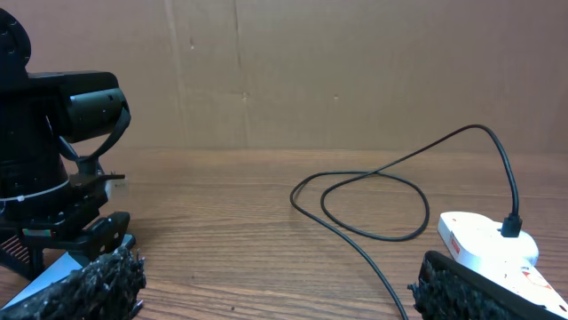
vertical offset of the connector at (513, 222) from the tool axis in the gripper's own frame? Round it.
11 centimetres down.

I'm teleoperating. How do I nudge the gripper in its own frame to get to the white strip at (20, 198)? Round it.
23 centimetres left, 7 centimetres down and 14 centimetres forward.

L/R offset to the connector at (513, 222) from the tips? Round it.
24 centimetres right.

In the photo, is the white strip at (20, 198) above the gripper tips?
Yes.

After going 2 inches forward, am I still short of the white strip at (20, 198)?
Yes.

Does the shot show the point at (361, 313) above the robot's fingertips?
No.

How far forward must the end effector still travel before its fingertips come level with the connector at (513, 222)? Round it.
Approx. 17 centimetres.

